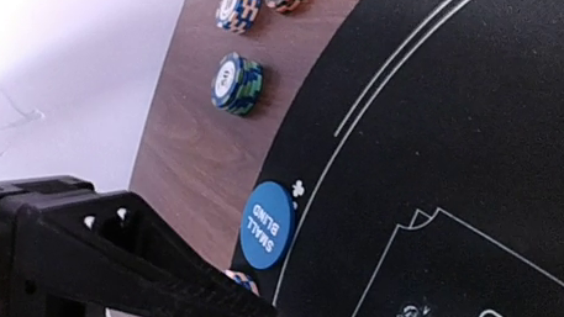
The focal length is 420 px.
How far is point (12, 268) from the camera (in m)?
0.106
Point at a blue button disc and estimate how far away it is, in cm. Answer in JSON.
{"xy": [267, 220], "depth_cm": 23.1}
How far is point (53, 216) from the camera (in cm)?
10.7
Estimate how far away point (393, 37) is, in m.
0.176
